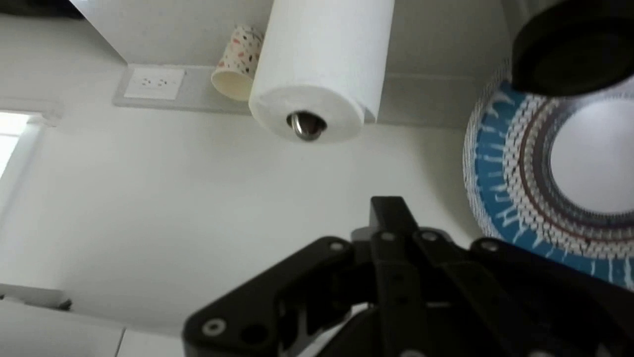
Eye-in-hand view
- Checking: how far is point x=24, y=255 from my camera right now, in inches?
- approx. 28.1 inches
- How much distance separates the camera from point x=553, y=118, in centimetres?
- approx. 53.2 centimetres
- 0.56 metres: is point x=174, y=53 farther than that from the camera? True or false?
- true
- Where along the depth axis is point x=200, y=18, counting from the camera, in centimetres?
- approx. 66.3 centimetres
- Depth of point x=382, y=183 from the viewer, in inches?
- approx. 26.2 inches
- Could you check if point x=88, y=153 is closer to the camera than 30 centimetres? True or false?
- false
